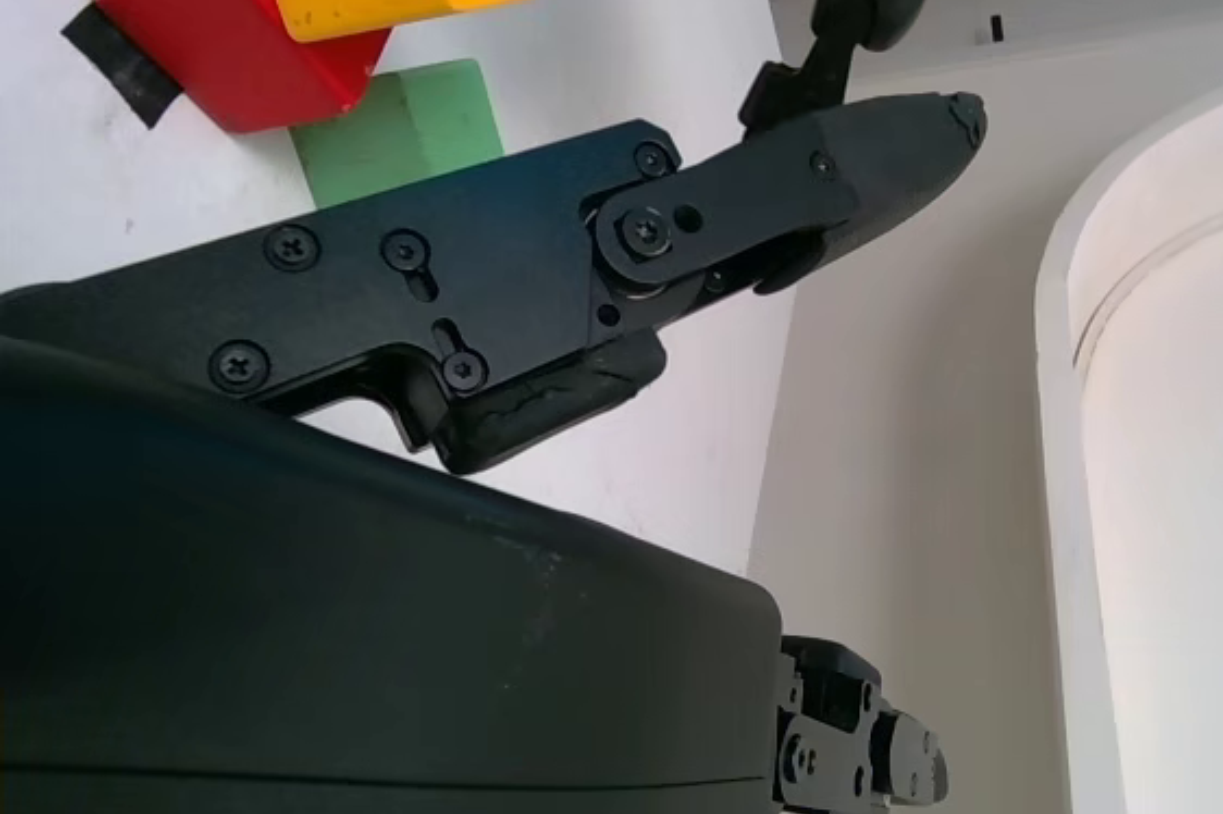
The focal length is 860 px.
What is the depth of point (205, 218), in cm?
25.4
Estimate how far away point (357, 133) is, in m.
0.28
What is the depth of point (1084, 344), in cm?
77.0
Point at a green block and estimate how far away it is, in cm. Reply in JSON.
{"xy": [423, 122], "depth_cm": 28.5}
